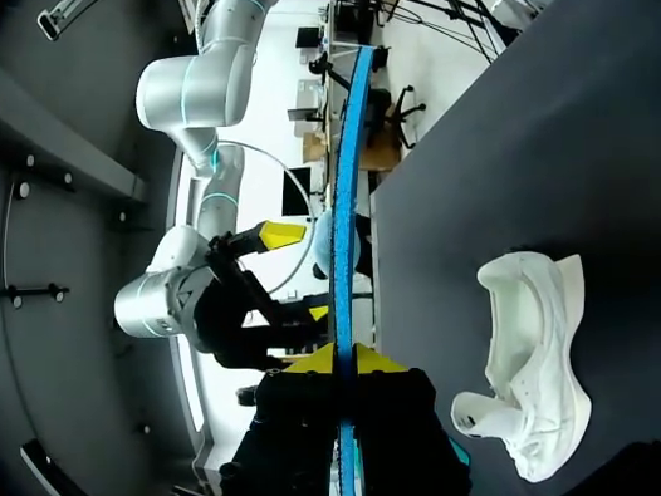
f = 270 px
**Question:** How far is the insole @ (342, 239) from where the picture was taken?
**Answer:** The insole @ (342, 239) sits about 0.3 feet away.

**Question:** how far apart point (319, 42) and the insole @ (342, 239)
**Answer:** approx 14.9 feet

**Question:** Given point (439, 167) and point (319, 42), return the one closer to the camera.
**Answer:** Point (439, 167), I think.

**Question:** Let me know the depth of point (363, 59).
**Answer:** That's 0.3 feet.

**Question:** Looking at this photo, what's the depth of point (147, 145)?
**Answer:** 8.8 feet from the camera.

**Question:** Who's farther from the camera here, point (303, 60) or point (395, 266)?
**Answer:** My answer is point (303, 60).

**Question:** Compute the norm of the vector from point (395, 266) to point (147, 145).
**Answer:** roughly 11.5 feet

**Question:** Estimate how far from the lens point (256, 271) is.
**Answer:** 10.3 feet from the camera.

